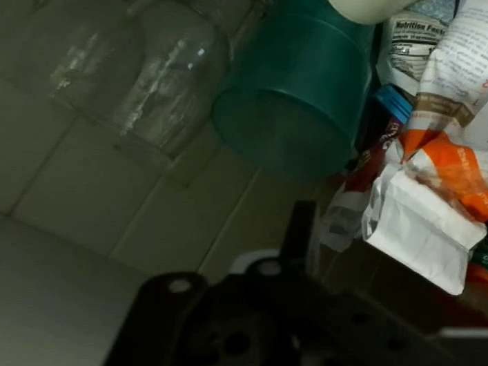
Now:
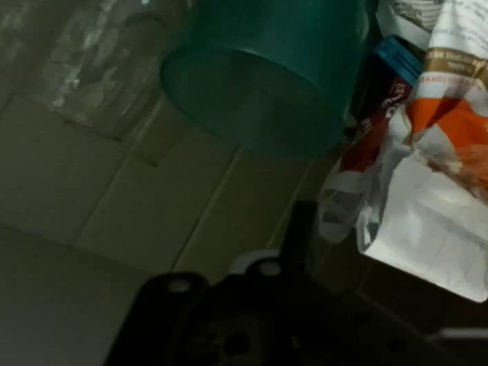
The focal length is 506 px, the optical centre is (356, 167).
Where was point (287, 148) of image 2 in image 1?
[304, 169]
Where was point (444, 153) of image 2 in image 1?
[427, 170]
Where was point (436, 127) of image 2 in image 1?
[422, 150]
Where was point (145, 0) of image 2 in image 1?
[200, 52]
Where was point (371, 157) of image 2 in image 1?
[369, 181]
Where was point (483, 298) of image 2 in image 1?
[458, 291]
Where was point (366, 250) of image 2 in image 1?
[368, 239]
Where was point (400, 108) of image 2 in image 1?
[394, 141]
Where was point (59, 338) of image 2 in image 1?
[112, 320]
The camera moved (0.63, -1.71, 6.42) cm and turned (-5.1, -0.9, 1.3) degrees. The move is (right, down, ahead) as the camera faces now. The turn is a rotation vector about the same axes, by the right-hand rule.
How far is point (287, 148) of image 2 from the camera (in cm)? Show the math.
Same point in image 1: (304, 169)
Lens distortion: small
With the camera's turn undone = (304, 169) rotated by (5.1, 0.9, -1.3) degrees = (311, 125)
Disparity in x = 311 − 287 = 24 px
Pixels from centre = 311 − 356 = -45 px
Depth = (focal length × move right − pixels from centre × move ahead) / disparity = (506 × 0.63 − (-45) × 6.42) / 24 = (318.78 − (-288.9)) / 24 = 607.68 / 24 = 25.3 cm
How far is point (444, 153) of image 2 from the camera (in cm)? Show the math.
Same point in image 1: (427, 170)
Lens distortion: small
With the camera's turn undone = (427, 170) rotated by (5.1, 0.9, -1.3) degrees = (435, 123)
Disparity in y = 123 − 153 = -30 px
Pixels from centre = 123 − 167 = -44 px
Depth = (focal length × move down − pixels from centre × move ahead) / disparity = (506 × (-1.71) − (-44) × 6.42) / (-30) = (-865.26 − (-282.48)) / (-30) = -582.78 / (-30) = 19.4 cm
